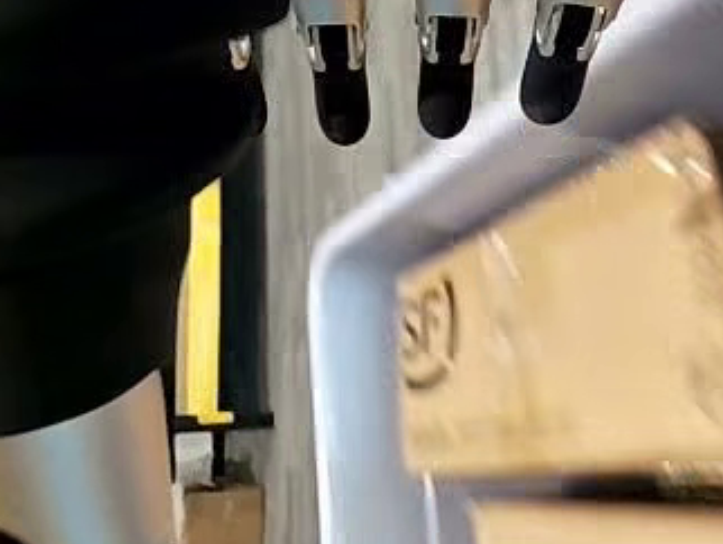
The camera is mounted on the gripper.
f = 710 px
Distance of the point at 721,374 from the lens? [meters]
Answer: 0.23
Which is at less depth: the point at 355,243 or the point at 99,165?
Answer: point at 99,165
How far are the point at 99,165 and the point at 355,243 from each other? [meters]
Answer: 0.35
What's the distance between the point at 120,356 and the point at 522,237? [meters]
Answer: 0.27
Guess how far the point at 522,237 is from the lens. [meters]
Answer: 0.32
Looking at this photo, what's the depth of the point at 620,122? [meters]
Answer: 0.27
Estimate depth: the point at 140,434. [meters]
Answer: 0.07
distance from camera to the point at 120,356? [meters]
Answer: 0.07
